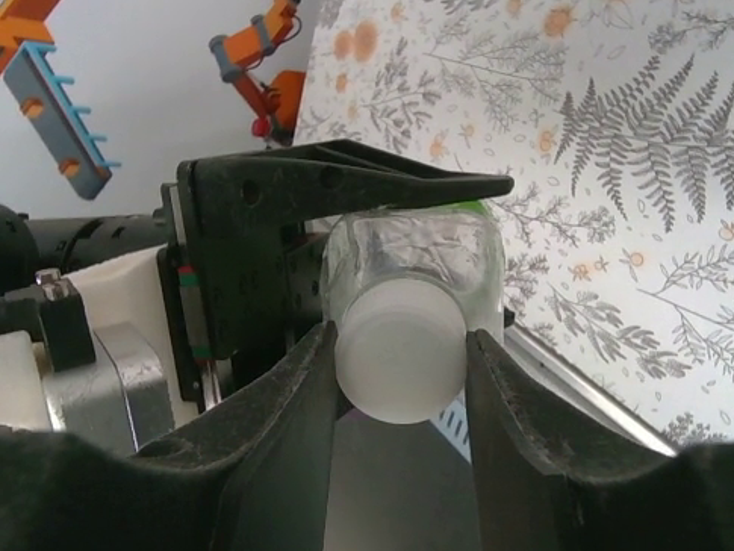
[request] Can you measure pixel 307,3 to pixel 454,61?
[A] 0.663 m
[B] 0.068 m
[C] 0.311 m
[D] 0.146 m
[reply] C
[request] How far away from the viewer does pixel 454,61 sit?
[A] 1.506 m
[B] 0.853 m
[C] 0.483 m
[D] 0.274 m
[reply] C
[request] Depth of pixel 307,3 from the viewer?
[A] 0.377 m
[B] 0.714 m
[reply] B
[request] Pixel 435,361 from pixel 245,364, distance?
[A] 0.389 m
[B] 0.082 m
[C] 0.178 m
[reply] B
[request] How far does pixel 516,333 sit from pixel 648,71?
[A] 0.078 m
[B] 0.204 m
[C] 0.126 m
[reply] B
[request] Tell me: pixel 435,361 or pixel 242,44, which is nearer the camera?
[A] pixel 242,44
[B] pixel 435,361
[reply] B
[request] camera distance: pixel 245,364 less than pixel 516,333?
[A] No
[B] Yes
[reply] B
